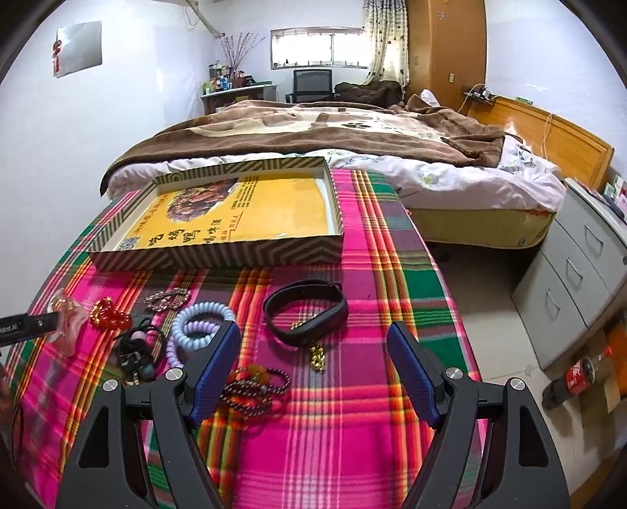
the spot at pixel (479, 427) camera range: 4.3 in
foreground pick, the spot at pixel (237, 463) vs the spot at pixel (420, 91): the spot at pixel (237, 463)
depth reading for the spot at pixel (274, 95): 88.0 in
distance camera to the spot at pixel (500, 344): 25.3 in
viewer distance to the spot at pixel (409, 434): 4.6 in
the spot at pixel (117, 206) z-depth: 14.8 in
